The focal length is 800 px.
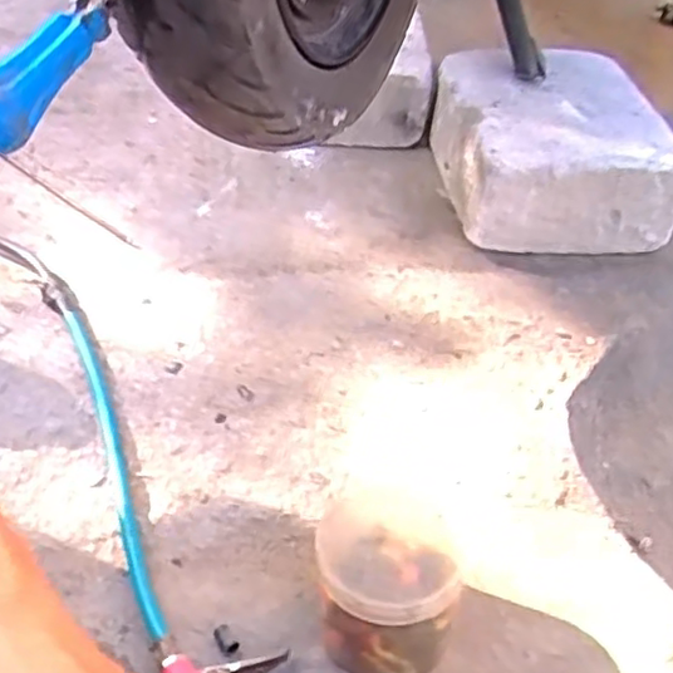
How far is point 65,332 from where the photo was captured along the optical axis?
615 millimetres

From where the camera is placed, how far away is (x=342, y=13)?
48.1cm

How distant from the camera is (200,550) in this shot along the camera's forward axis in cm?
50.7

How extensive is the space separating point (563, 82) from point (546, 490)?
42.9cm

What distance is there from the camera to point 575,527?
0.541m

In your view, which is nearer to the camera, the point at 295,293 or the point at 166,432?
the point at 166,432

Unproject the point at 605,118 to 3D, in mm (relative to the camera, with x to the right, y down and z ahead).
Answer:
(262, -212, 775)

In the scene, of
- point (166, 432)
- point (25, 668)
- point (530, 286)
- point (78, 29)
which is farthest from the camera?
point (530, 286)

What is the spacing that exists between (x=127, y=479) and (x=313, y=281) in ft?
0.795

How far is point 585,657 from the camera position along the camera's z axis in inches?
18.63

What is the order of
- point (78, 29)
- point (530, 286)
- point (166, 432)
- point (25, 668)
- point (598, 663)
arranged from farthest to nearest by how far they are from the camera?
point (530, 286) > point (166, 432) > point (598, 663) > point (78, 29) > point (25, 668)

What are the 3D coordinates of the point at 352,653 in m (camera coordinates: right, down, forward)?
(0.009, 0.178, 0.444)

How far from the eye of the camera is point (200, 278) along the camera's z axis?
689 millimetres

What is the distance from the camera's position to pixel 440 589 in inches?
16.00

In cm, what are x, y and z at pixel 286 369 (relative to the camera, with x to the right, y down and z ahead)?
(-3.8, 2.6, 61.1)

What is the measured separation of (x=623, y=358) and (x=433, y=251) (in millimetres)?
195

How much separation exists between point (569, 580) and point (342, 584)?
0.589 feet

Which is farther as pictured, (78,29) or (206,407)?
(206,407)

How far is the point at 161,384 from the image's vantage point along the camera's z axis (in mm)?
590

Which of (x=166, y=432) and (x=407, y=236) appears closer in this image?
(x=166, y=432)

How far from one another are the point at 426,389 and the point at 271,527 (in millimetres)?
167

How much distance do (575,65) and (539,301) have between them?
273 mm

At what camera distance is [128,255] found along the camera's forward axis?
0.696m
